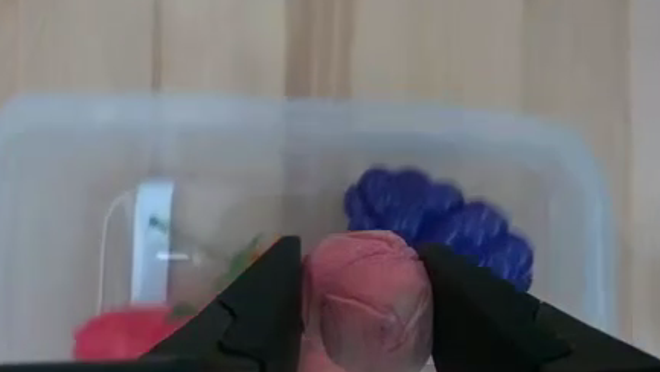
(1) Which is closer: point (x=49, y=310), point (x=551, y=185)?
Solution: Point (x=49, y=310).
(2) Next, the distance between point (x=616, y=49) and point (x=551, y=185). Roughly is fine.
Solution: 6 centimeters.
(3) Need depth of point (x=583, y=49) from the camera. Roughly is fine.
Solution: 20 centimeters.
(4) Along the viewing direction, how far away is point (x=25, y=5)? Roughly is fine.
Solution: 17 centimeters.
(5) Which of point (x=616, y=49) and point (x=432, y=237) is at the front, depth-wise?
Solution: Point (x=432, y=237).
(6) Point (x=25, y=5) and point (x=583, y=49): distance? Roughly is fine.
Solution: 21 centimeters.
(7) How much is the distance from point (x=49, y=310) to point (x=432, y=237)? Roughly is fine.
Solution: 13 centimeters.
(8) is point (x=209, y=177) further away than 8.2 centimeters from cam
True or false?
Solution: True.
